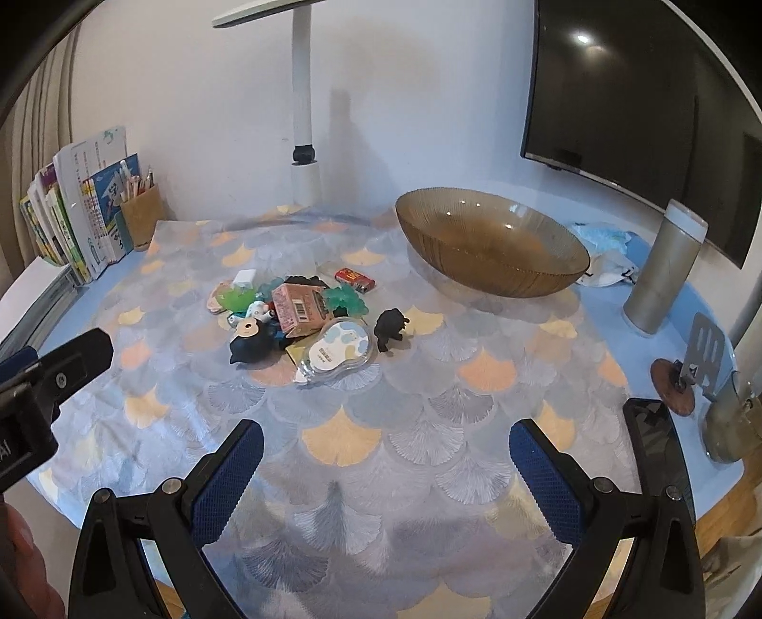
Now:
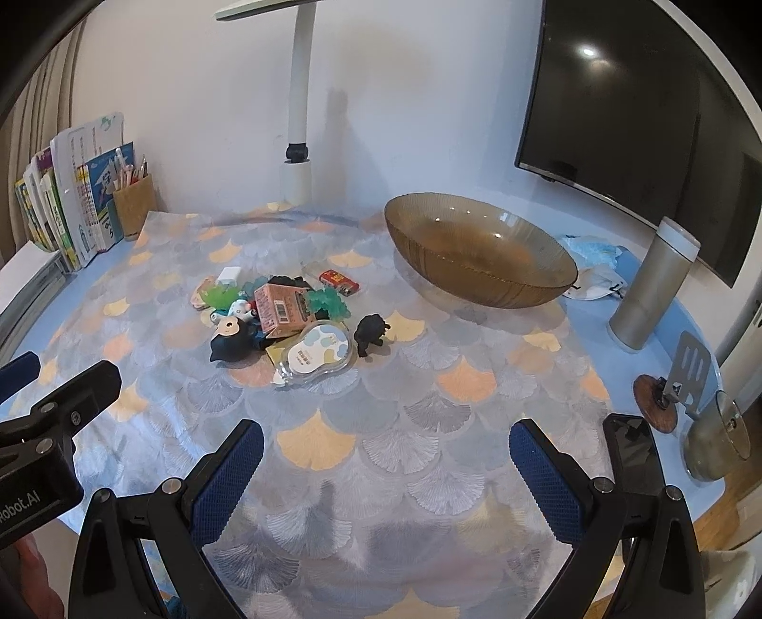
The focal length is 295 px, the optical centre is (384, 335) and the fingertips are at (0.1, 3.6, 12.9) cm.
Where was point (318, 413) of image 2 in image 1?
[342, 409]
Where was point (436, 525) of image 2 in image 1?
[465, 515]
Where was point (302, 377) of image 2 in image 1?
[324, 374]
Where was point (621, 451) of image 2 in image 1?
[641, 435]
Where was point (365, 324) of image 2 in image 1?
[384, 318]
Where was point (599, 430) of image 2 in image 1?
[620, 415]
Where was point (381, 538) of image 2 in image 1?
[412, 530]
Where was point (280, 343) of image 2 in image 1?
[300, 342]
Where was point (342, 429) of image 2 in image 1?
[368, 423]
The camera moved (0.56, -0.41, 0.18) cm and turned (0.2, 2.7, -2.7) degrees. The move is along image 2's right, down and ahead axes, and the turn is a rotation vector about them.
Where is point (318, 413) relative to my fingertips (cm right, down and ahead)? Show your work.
In image 1: (342, 409)
Lens distortion: small
Corrected for the turn = (342, 409) rotated by (-0.2, -2.7, 2.7) degrees = (324, 408)
Shift in x = 324 − 318 = 6 px, too small to triangulate
Estimated depth ≈ 22.1 cm
Right of the camera ≈ -5.1 cm
Down from the camera ≈ 6.1 cm
Offset = (right, down, depth) − fingertips = (-5.1, 6.1, 22.1) − (0.1, 3.6, 12.9) = (-5.2, 2.5, 9.2) cm
If I closed now, would that point be between the fingertips? no
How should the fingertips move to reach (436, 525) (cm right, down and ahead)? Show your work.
In image 1: (465, 515)
Lens distortion: too large to triangulate
Estimated depth ≈ 16.4 cm
Right of the camera ≈ 3.5 cm
Down from the camera ≈ 12.6 cm
Offset = (right, down, depth) − fingertips = (3.5, 12.6, 16.4) − (0.1, 3.6, 12.9) = (3.4, 9.0, 3.5) cm
If I closed now, would that point be between the fingertips? no
